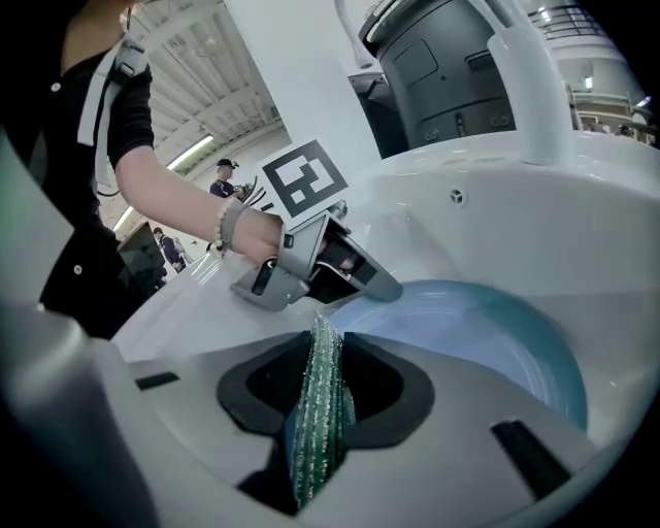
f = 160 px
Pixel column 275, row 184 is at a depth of 110 millimeters.
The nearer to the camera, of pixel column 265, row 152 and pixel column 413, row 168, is pixel column 413, row 168.
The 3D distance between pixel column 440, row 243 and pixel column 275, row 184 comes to 223 millimeters.
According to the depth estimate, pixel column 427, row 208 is 201 millimeters from the camera.
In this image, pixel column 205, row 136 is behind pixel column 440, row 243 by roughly 1962 millimeters.
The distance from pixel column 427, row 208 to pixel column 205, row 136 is 4036 millimeters.
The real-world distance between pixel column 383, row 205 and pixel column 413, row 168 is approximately 102 millimeters.
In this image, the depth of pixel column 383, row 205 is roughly 315 millimeters.
